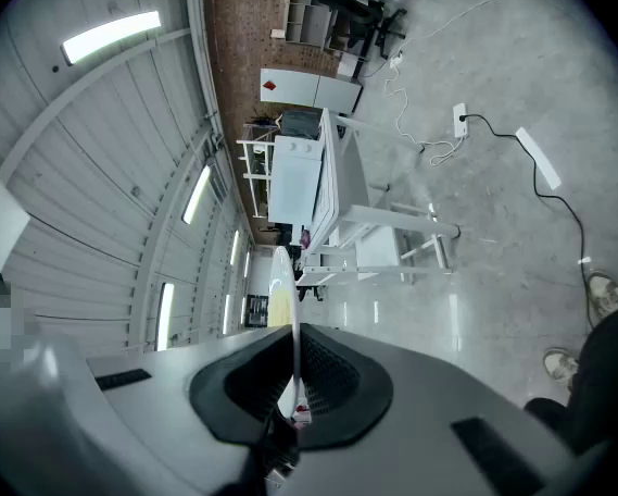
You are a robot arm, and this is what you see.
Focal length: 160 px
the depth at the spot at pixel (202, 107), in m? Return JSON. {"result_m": 2.380}
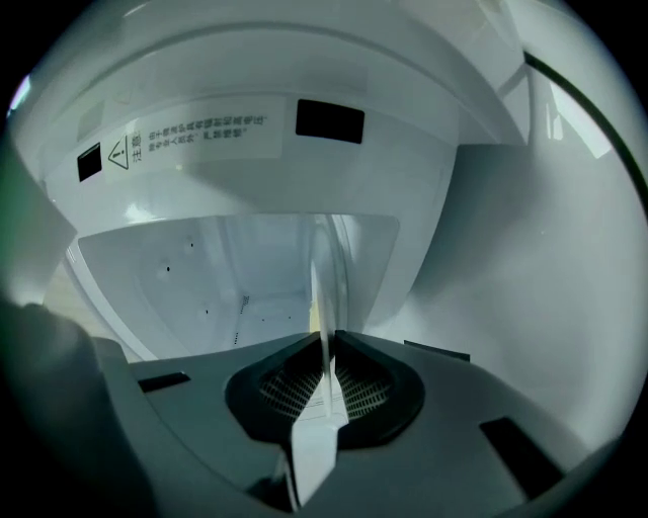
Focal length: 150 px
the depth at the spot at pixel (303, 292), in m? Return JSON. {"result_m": 0.401}
